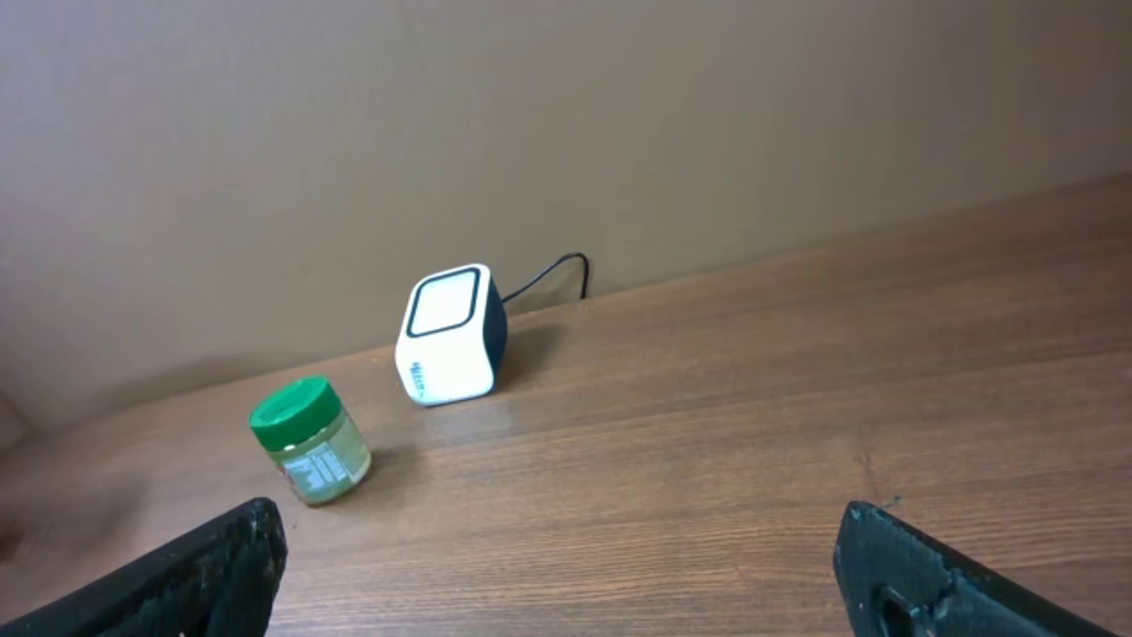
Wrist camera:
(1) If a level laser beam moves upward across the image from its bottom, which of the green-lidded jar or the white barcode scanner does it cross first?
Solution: The green-lidded jar.
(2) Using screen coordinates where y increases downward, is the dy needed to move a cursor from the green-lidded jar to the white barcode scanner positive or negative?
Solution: Negative.
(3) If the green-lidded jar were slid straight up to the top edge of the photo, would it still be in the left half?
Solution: Yes.
